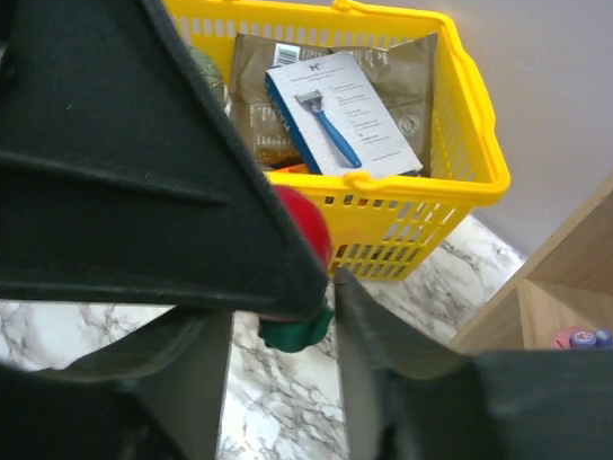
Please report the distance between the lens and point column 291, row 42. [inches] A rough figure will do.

That's 24 in.

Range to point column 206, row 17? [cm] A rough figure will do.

I'd estimate 58 cm.

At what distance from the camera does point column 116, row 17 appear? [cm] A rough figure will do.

Close to 8 cm.

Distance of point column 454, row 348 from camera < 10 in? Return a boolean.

false

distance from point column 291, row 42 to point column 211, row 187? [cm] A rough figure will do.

roughly 56 cm

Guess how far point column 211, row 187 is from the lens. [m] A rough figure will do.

Roughly 0.10 m from the viewpoint.

